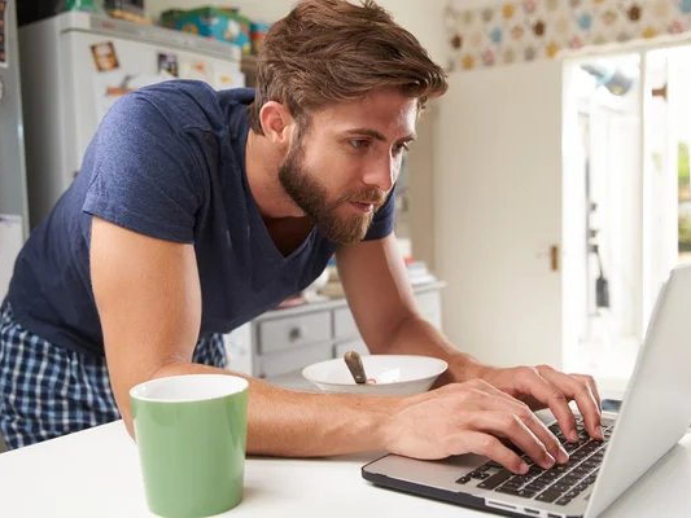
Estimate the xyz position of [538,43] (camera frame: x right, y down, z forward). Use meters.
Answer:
(1.17, -1.31, 4.30)

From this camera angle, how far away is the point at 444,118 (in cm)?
460

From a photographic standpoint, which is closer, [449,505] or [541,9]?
[449,505]

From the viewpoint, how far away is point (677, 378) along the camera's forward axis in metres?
0.69

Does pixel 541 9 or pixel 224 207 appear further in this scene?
pixel 541 9

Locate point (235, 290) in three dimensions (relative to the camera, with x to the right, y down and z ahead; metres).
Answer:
(-0.18, 0.05, 1.19)

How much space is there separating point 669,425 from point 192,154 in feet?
2.27

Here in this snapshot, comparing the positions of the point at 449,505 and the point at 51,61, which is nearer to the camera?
the point at 449,505

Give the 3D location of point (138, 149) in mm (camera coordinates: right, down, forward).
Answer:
(-268, -141, 926)

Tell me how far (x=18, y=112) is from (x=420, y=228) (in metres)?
3.02

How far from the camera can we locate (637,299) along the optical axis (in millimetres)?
4424

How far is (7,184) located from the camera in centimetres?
209

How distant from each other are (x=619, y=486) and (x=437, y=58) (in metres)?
4.27

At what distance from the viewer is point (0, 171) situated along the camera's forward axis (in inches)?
81.3

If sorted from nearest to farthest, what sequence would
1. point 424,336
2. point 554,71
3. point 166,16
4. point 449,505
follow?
point 449,505 → point 424,336 → point 166,16 → point 554,71

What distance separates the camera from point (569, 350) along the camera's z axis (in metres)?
4.31

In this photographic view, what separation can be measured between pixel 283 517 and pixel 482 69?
420 cm

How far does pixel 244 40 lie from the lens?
9.41 feet

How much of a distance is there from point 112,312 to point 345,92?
43 cm

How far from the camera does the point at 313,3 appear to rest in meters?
1.06

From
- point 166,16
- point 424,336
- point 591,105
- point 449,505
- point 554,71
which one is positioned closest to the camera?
point 449,505

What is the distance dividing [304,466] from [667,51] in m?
4.01

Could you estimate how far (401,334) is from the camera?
4.13 ft
